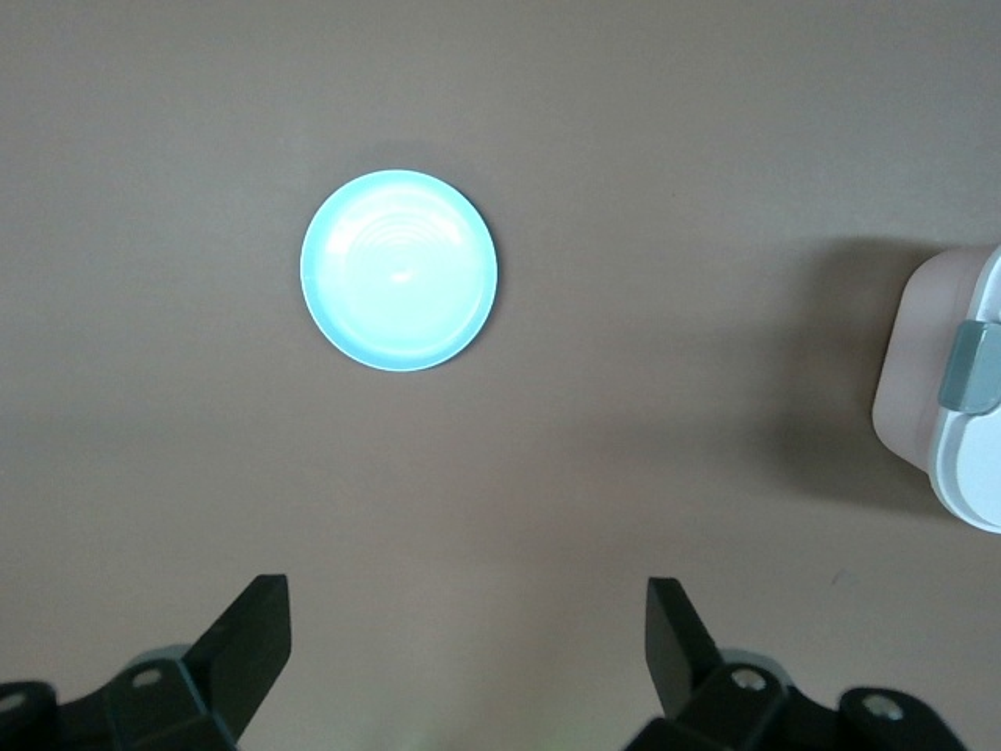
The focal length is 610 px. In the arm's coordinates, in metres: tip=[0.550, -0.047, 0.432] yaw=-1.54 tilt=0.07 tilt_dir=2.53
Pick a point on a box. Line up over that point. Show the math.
Box: pixel (954, 407)
Where the gripper would land: (513, 381)
Error right in the image ≈ 0.321 m
Error up in the image ≈ -0.002 m
Image right, in the arm's axes = (cos(yaw), sin(yaw)) = (cos(-1.54), sin(-1.54)) = (0.031, -1.000)
Image up, in the arm's axes = (-sin(yaw), cos(yaw)) = (1.000, 0.031)
Move = error right × image right + error up × image up = 0.321 × (0.031, -1.000) + (-0.002) × (1.000, 0.031) = (0.008, -0.321) m
Target = tip + move = (0.550, -0.047) + (0.008, -0.321) = (0.558, -0.368) m
Distance to move = √(0.008² + (-0.321)²) = 0.321 m
Lined up before moving (within 0.02 m)? 0.321 ≥ 0.02, so no
